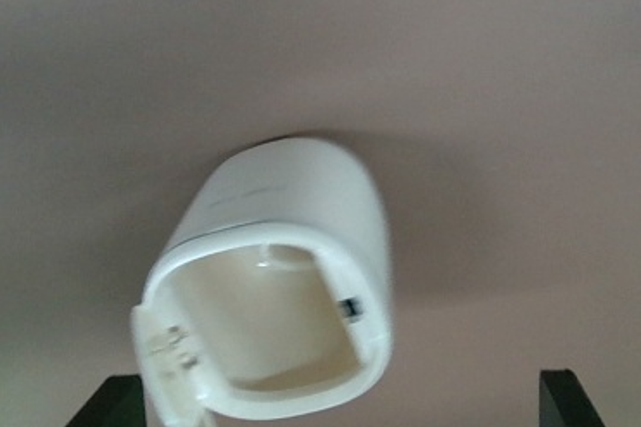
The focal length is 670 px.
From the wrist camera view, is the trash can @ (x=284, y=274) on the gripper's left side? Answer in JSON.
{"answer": true}

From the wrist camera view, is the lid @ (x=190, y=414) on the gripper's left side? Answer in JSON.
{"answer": true}

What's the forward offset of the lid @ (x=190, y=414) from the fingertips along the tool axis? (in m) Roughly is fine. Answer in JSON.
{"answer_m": 0.24}

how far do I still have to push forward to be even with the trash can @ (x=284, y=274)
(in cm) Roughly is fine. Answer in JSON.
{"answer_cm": 27}

